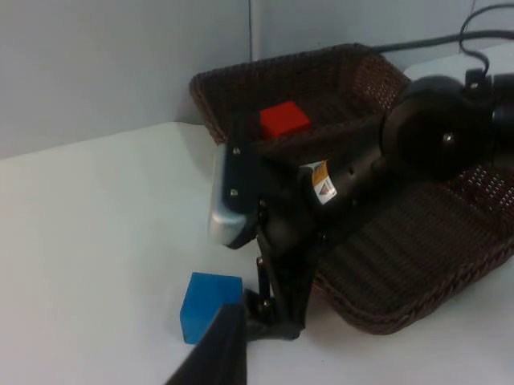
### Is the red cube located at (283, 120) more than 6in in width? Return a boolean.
false

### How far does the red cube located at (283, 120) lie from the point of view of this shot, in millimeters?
630mm or so.

